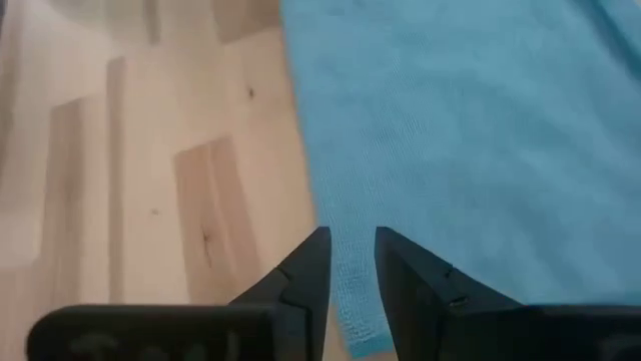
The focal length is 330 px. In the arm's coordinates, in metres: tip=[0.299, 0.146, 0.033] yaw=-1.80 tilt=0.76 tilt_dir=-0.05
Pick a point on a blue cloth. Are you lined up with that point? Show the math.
Blue cloth: pixel (350, 241)
Spot straight below the gripper: (358, 258)
Gap right in the image ≈ -0.003 m
Gap up in the image ≈ 0.008 m
Image right, in the arm's axes = (cos(yaw), sin(yaw)) = (cos(-1.80), sin(-1.80)) = (-0.227, -0.974)
Image up, in the arm's axes = (-sin(yaw), cos(yaw)) = (0.974, -0.227)
Move = gap right * image right + gap up * image up = -0.003 * (-0.227, -0.974) + 0.008 * (0.974, -0.227) = (0.008, 0.001) m
Goal = tip + move = (0.299, 0.146) + (0.008, 0.001) = (0.307, 0.147) m
Length of the move = sqrt(0.008^2 + 0.001^2) = 0.008 m
Lined up (within 0.02 m)? 0.008 < 0.02, so yes
